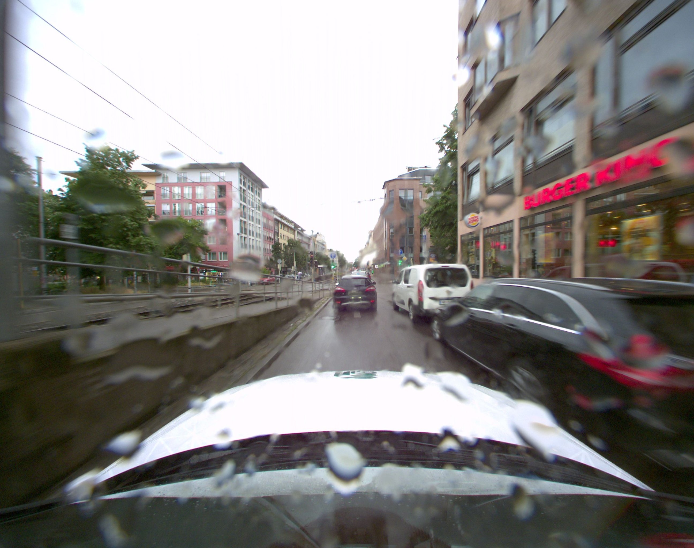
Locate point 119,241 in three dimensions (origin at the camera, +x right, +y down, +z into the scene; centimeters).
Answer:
(-2016, -266, 2251)

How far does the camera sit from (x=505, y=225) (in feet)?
37.2

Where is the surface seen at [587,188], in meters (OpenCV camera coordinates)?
(5.47, -1.92, 6.03)

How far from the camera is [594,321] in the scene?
2118mm

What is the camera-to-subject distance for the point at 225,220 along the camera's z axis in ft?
149

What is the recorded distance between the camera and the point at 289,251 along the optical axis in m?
74.4

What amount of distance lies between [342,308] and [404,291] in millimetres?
2597

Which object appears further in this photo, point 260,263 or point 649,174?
point 260,263

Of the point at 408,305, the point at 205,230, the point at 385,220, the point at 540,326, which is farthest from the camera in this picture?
the point at 385,220

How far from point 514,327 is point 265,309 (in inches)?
216

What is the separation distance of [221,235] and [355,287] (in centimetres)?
4315

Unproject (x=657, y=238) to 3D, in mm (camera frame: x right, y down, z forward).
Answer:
(5819, -642, 4942)

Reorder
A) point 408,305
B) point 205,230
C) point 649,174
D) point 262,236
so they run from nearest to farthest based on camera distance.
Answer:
point 649,174, point 408,305, point 205,230, point 262,236

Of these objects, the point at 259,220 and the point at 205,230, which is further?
the point at 259,220

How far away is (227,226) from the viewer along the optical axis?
45738 millimetres

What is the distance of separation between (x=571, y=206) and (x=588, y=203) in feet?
1.36

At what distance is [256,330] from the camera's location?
530cm

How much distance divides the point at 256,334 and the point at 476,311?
408cm

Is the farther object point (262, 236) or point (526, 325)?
point (262, 236)

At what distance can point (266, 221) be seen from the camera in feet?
202

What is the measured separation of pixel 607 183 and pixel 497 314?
5110 mm

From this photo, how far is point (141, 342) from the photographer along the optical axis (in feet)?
8.27

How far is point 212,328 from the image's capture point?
3.73m
